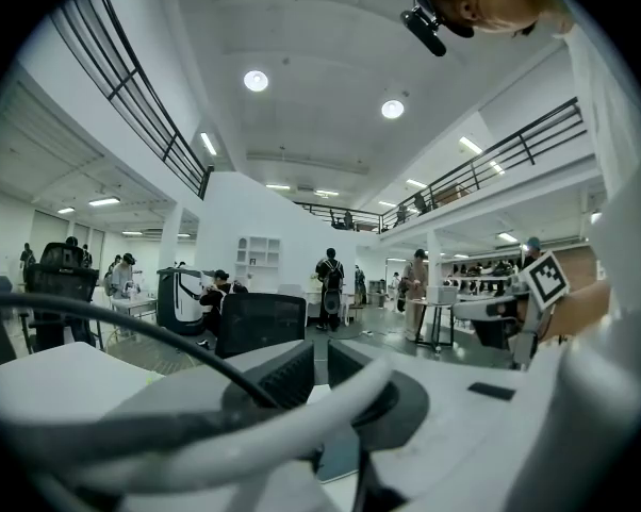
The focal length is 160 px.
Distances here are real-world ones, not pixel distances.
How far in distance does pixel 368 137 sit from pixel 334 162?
175.9 centimetres

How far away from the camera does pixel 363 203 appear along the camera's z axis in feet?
24.286

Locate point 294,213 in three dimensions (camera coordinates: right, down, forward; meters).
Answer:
(-0.629, -1.035, 3.786)

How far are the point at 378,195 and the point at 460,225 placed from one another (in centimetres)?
468.6

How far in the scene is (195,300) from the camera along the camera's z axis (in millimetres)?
2174

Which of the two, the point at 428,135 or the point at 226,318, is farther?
the point at 428,135

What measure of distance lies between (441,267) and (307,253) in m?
3.305

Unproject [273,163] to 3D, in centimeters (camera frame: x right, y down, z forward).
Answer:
(-201.6, -399.0, 619.6)

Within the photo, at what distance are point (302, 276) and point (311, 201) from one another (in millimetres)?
6038

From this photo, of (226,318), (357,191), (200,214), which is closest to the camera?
(226,318)

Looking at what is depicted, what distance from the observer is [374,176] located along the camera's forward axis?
631.2cm

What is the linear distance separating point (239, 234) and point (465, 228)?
545.0 cm

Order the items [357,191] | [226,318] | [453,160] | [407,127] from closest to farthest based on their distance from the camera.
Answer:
[226,318]
[407,127]
[453,160]
[357,191]

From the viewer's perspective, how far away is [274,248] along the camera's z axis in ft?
11.361

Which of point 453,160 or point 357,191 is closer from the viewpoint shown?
point 453,160

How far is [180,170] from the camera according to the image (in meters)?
2.522

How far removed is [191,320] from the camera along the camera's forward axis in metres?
2.033

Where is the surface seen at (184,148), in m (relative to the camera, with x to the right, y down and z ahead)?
(-3.011, -2.428, 2.535)

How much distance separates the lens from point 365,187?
23.402ft

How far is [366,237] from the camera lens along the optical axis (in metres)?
5.424

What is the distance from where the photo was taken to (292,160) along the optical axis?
19.571ft

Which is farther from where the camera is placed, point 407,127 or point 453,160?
point 453,160

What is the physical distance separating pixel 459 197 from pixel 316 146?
16.069ft
